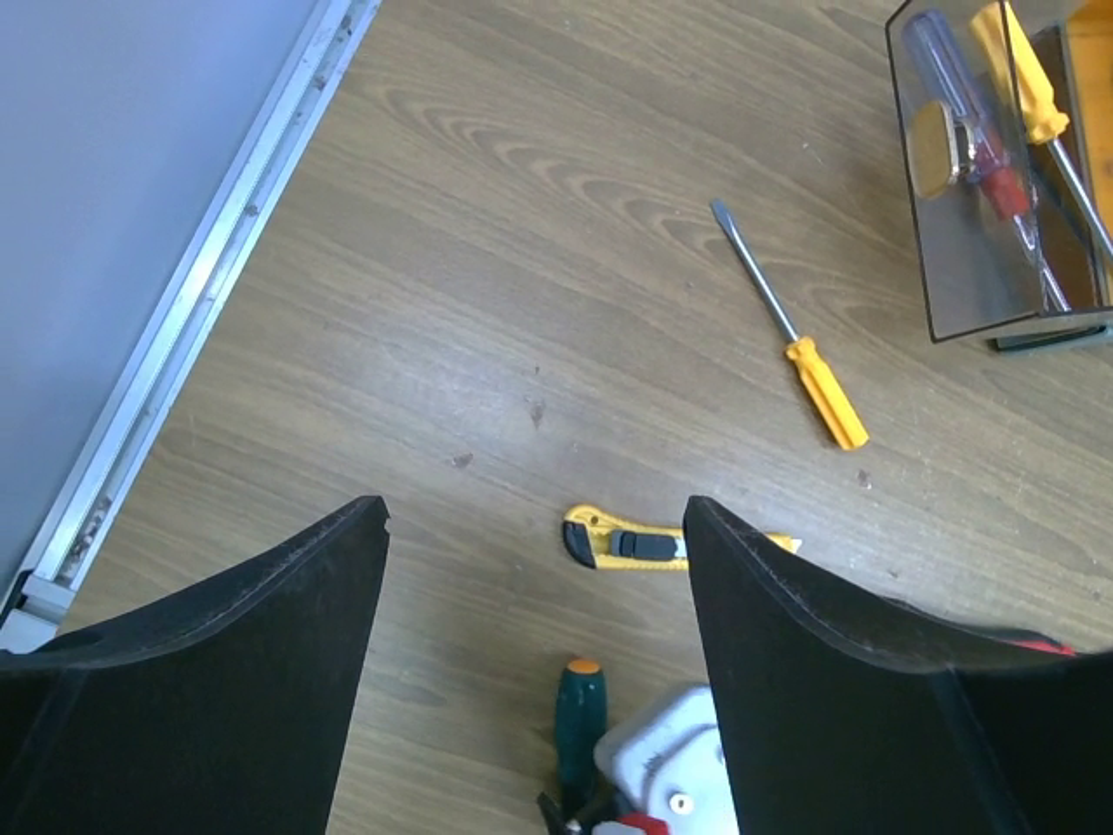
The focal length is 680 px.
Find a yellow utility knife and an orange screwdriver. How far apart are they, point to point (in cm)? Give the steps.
Yellow utility knife: at (604, 540), depth ≈ 36.0 cm
Orange screwdriver: at (818, 378), depth ≈ 37.7 cm
Offset across the image ≈ 14.8 cm
Depth offset = 37.7 − 36.0 = 1.7 cm
Distance = √(offset across the image² + depth offset²) = √(14.8² + 1.7²) = 14.9 cm
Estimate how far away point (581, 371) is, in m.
0.37
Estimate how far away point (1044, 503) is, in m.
0.41
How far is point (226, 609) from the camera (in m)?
0.09
